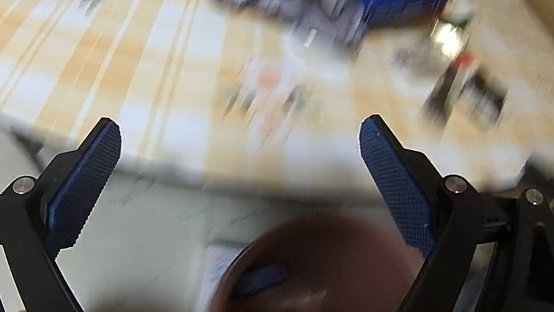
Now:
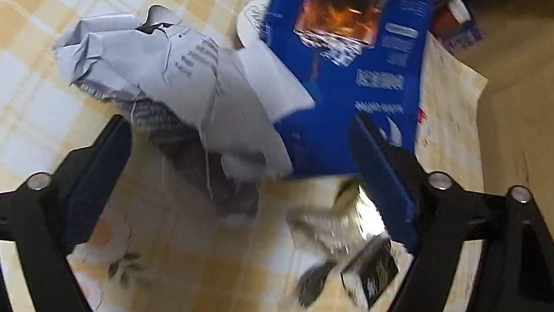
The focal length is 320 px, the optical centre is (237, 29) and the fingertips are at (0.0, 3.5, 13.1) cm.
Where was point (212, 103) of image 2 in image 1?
out of view
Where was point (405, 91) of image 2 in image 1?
out of view
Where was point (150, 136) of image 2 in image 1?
[277, 14]
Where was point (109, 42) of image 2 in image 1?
out of view
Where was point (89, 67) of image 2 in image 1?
out of view
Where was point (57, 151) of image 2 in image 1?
[224, 40]
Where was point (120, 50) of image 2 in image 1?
out of view
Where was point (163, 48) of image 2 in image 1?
out of view
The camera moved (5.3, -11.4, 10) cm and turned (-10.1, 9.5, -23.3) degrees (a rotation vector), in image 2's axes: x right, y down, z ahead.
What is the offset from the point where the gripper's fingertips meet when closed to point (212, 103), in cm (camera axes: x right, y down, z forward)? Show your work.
Same point in image 1: out of view, so can't triangulate
Depth by eye ≈ 15.2 cm
Right of the camera = (x - centre x) · depth / focal length = (212 - 237) · 15.2 / 320 = -1.2 cm
Down from the camera = (y - centre y) · depth / focal length = (103 - 29) · 15.2 / 320 = 3.5 cm
From the fingertips = (right, down, depth) - fingertips = (-1.2, 3.5, 15.2) - (0.0, 3.5, 13.1) = (-1.2, 0.0, 2.1) cm
Between the fingers? no
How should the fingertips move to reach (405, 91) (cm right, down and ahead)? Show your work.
Same point in image 1: out of view, so can't triangulate
Depth by eye ≈ 22.8 cm
Right of the camera ≈ 13.5 cm
Down from the camera ≈ 4.9 cm
From the fingertips = (right, down, depth) - fingertips = (13.5, 4.9, 22.8) - (0.0, 3.5, 13.1) = (13.5, 1.4, 9.7) cm
Between the fingers? no
